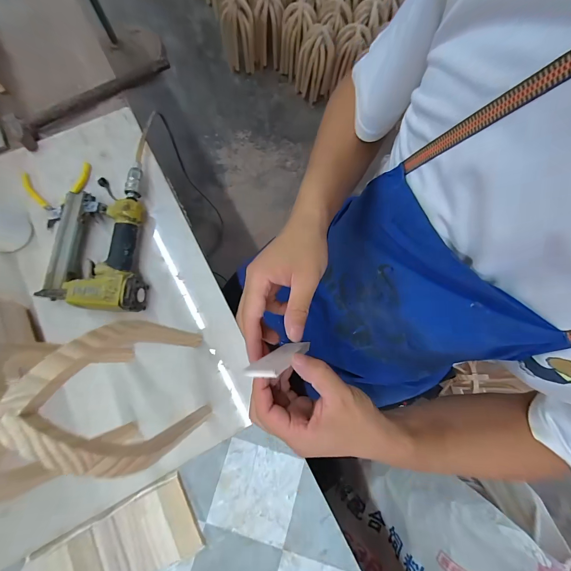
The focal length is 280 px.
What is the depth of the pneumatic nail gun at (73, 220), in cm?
43.9
